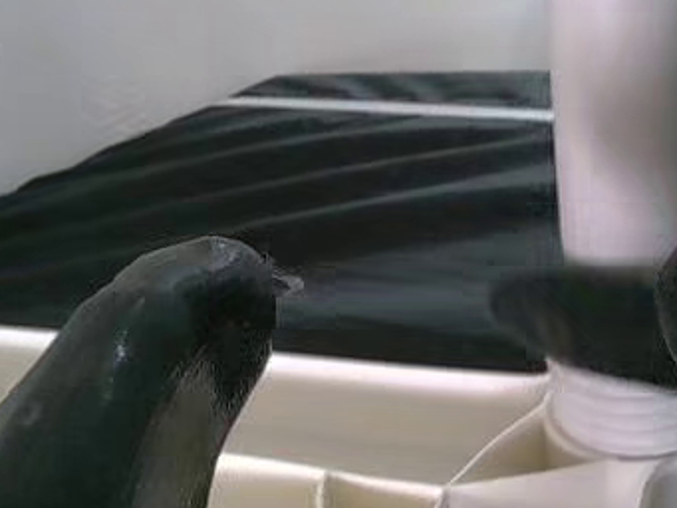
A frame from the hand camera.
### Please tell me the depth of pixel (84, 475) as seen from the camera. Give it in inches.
2.4 in

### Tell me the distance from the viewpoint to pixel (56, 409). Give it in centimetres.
6.4 cm

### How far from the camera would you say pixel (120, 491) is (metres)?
0.063 m

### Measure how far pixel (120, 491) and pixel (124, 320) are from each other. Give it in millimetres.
16 mm

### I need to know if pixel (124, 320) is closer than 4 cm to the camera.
No

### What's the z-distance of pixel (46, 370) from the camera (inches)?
2.7 in

